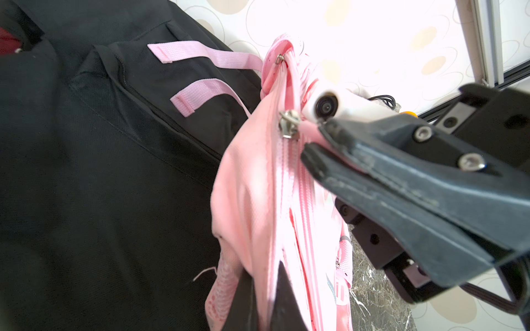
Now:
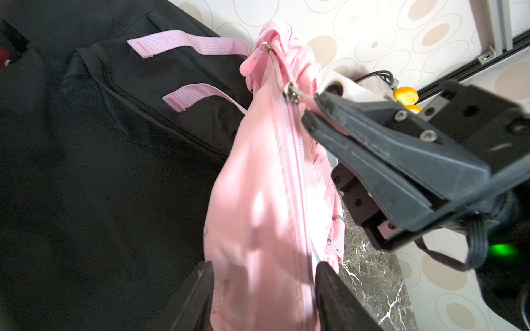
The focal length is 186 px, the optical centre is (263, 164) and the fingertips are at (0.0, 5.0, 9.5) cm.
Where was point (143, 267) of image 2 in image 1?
[148, 293]
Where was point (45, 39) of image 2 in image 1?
[61, 33]
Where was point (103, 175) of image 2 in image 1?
[109, 182]
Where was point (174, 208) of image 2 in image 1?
[182, 223]
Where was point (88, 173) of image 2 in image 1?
[92, 179]
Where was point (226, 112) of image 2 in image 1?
[237, 123]
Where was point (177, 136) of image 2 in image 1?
[190, 144]
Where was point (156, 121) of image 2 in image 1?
[169, 126]
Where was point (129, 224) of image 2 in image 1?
[133, 239]
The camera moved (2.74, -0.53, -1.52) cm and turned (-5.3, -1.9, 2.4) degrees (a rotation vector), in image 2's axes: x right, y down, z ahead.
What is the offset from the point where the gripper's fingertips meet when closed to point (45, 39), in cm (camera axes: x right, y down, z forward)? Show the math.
Match in image 1: (61, 33)
Lens distortion: small
Corrected for the turn = (61, 33) rotated by (5.3, 1.9, -2.4) degrees = (55, 20)
Disparity in y = 20 - 39 = -19 px
Pixels from centre = 20 - 164 = -144 px
Depth = (focal length * move down - pixels from centre * move ahead) / disparity = (186 * (-0.53) - (-144) * (-1.52)) / (-19) = (-98.58 - 218.88) / (-19) = -317.46 / (-19) = 16.7 cm
Right of the camera ~ -19.7 cm
Down from the camera ~ -10.7 cm
From the fingertips = (right, down, depth) - fingertips = (-19.7, -10.7, 16.7) - (0.0, 5.0, 9.5) = (-19.7, -15.7, 7.2) cm
Between the fingers? no
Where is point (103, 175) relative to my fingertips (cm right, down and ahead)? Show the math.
Match in image 1: (109, 182)
Lens distortion: small
Corrected for the turn = (109, 182) rotated by (5.3, 1.9, -2.4) degrees = (121, 171)
Disparity in x = 121 - 103 = 18 px
Pixels from centre = 121 - 263 = -142 px
Depth = (focal length * move right - pixels from centre * move ahead) / disparity = (186 * 2.74 - (-142) * (-1.52)) / 18 = (509.64 - 215.84) / 18 = 293.8 / 18 = 16.3 cm
Right of the camera = (x - centre x) * depth / focal length = (103 - 263) * 16.3 / 186 = -14.0 cm
Down from the camera = (y - centre y) * depth / focal length = (175 - 164) * 16.3 / 186 = 1.0 cm
From the fingertips = (right, down, depth) - fingertips = (-14.0, 1.0, 16.3) - (0.0, 5.0, 9.5) = (-14.0, -4.0, 6.8) cm
Between the fingers? no
